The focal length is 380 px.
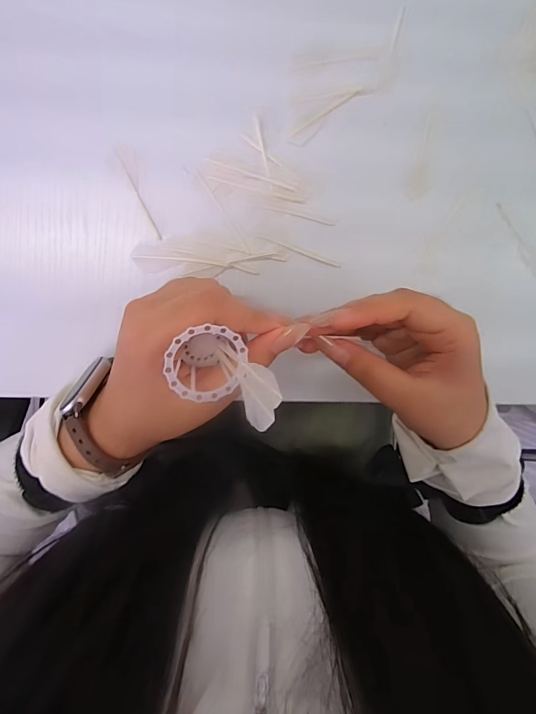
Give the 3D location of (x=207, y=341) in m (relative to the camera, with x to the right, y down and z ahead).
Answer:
(-0.034, -0.010, 0.213)

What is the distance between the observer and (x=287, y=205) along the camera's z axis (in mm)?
264

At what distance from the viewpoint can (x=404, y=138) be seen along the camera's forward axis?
0.869ft

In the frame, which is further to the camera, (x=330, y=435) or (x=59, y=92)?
(x=59, y=92)

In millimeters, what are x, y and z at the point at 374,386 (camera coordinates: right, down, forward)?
(60, 15, 215)

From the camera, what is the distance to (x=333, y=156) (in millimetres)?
266

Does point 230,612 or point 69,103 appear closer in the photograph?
point 230,612

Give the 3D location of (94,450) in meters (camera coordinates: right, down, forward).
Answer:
(-0.104, 0.054, 0.231)

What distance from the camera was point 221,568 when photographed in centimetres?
22.5

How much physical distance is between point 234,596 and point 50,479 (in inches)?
4.99

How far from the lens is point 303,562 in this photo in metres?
0.231

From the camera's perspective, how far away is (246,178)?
256 mm

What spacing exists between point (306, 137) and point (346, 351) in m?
0.163

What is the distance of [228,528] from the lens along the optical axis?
0.849 ft

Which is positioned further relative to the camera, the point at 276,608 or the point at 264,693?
the point at 276,608

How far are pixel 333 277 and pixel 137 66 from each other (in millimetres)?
507

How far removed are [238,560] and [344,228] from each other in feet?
0.746

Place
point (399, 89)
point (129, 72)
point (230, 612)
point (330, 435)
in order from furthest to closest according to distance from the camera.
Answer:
1. point (129, 72)
2. point (330, 435)
3. point (399, 89)
4. point (230, 612)

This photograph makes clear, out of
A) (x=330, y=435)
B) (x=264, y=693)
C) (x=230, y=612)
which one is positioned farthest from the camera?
(x=330, y=435)

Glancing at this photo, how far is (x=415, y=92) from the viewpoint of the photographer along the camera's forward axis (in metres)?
0.259

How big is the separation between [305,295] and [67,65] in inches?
21.74

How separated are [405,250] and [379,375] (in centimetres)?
11.4

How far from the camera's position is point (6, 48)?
477mm
